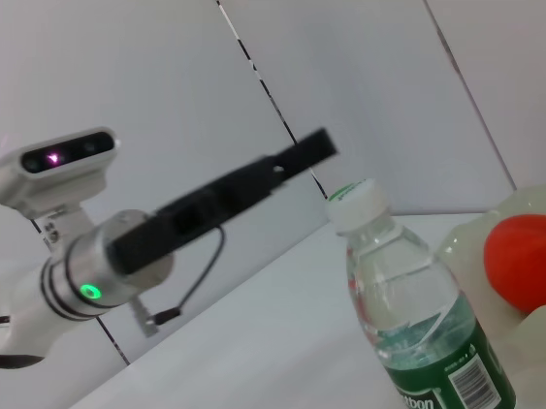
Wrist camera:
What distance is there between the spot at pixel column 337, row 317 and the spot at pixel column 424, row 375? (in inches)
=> 12.8 inches
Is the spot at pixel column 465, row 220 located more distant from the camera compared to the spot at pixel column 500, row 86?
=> yep
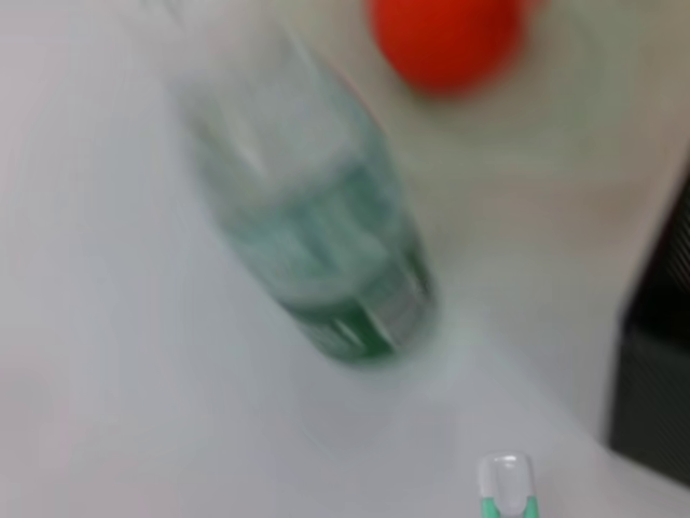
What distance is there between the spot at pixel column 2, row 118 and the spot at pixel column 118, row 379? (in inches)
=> 11.2 inches
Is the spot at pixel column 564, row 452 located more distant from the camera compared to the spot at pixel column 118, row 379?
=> nope
